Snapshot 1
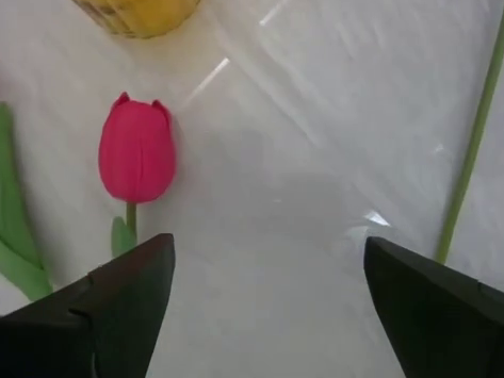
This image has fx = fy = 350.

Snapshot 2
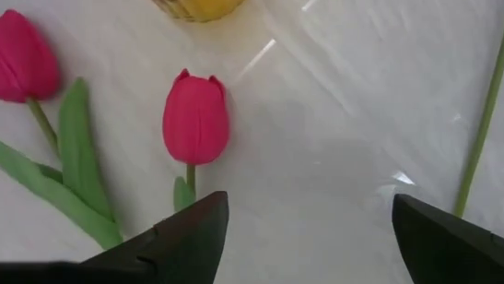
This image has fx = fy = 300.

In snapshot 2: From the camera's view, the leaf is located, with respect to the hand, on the left.
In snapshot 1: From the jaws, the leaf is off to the left as seen in the photo.
